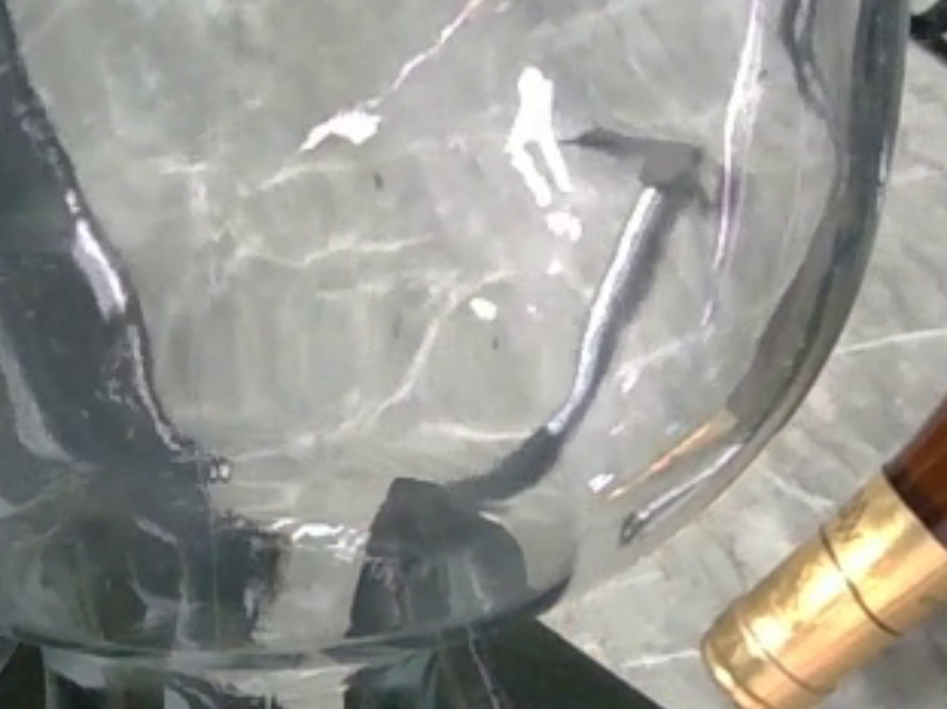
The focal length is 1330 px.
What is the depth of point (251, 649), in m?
0.083
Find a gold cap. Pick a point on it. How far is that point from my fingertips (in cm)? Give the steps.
Where the fingertips would meet: at (252, 534), depth ~ 14.9 cm
Gold cap: at (866, 579), depth ~ 28.4 cm
Forward = object depth - fingertip depth = 28.4 - 14.9 = 13.5 cm
Right of the fingertips ~ 12.7 cm
Down from the fingertips ~ 2.7 cm
Distance = sqrt(forward**2 + right**2 + down**2) = sqrt(13.5**2 + 12.7**2 + 2.7**2) = 18.7 cm
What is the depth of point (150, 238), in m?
0.072
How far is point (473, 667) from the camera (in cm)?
9.4
